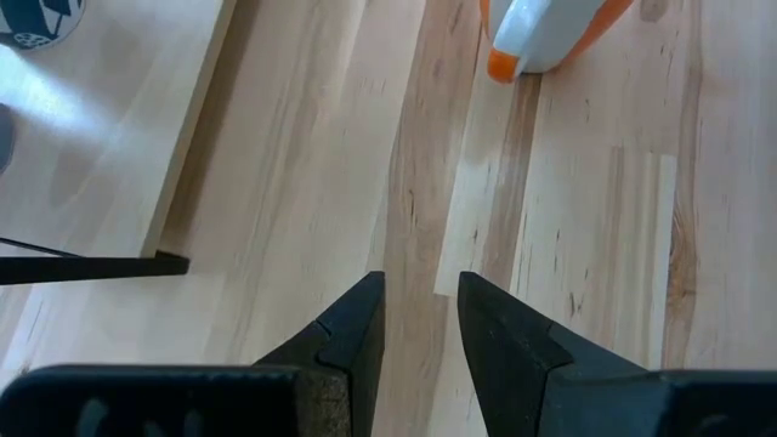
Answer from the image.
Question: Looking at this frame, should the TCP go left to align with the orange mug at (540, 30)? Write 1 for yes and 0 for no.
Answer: 0

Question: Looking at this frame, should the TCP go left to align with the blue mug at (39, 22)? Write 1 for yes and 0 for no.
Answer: 1

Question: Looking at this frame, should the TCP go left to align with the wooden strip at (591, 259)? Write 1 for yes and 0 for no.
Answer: 0

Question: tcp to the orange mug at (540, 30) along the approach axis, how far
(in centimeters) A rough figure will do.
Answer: 10 centimeters

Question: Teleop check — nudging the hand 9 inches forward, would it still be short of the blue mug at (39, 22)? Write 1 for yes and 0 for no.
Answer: 0

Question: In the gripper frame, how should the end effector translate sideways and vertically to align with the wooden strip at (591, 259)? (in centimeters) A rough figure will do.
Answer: right: 11 centimeters, down: 4 centimeters

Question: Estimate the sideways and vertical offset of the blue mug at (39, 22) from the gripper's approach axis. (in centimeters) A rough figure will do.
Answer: left: 23 centimeters, up: 9 centimeters

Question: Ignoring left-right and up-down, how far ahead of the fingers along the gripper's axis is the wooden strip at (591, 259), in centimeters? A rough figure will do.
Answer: 12 centimeters

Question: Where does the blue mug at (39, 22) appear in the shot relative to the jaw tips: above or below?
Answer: above

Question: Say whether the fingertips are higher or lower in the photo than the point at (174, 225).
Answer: lower

